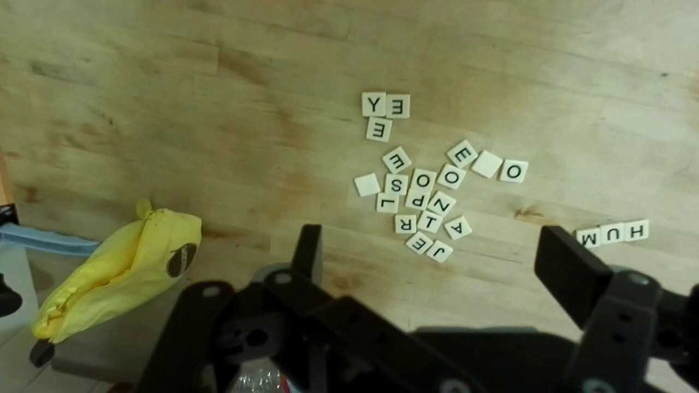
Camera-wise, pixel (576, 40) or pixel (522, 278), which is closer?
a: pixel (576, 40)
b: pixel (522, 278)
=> a: pixel (576, 40)
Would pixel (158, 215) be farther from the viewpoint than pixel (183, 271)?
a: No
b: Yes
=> a: No
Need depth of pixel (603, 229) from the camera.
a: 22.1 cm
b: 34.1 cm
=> b: 34.1 cm
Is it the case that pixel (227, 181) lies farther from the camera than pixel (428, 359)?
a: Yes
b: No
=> a: Yes
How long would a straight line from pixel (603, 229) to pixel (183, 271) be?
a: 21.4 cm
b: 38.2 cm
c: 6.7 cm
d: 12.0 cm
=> b: 38.2 cm
